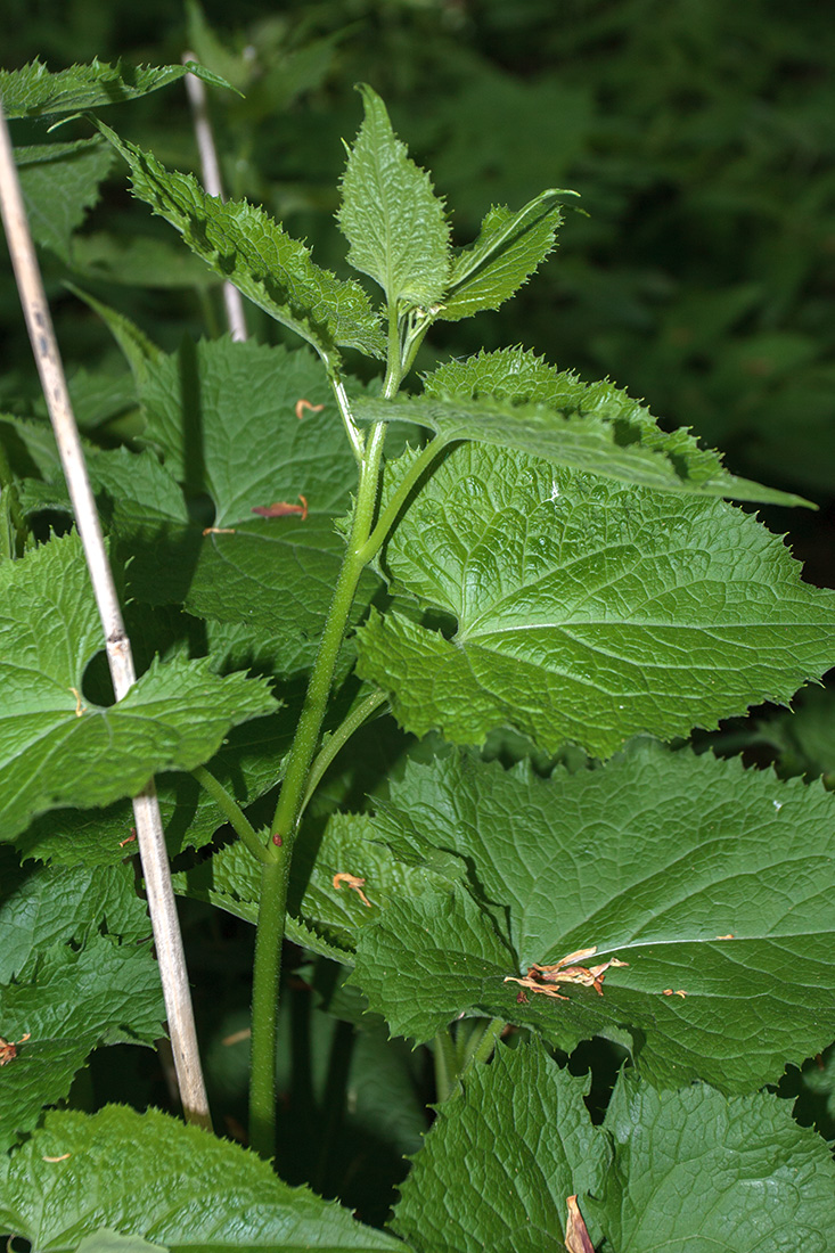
Depth-wise, of the green plant stem at pixel (295, 804) and the serrated leaf at pixel (565, 427), the nearer is the serrated leaf.
The distance from the camera to the green foliage at pixel (256, 258) is 0.38m.
End to end, the dried brown debris on leaf at pixel (567, 974) spans about 0.03m.
